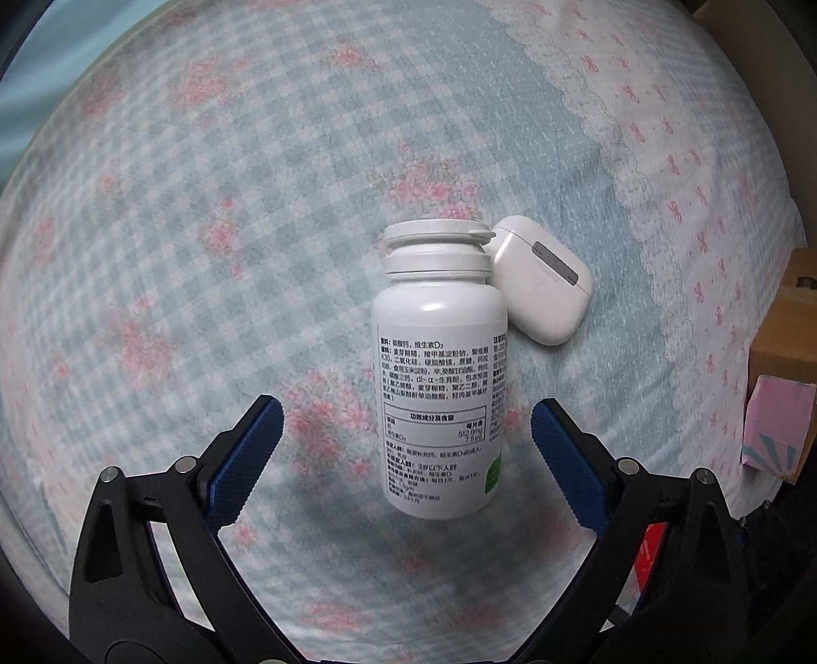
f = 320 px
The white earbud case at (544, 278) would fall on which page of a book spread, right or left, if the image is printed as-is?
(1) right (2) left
1

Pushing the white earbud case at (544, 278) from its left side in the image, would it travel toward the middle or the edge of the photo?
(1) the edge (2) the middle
1

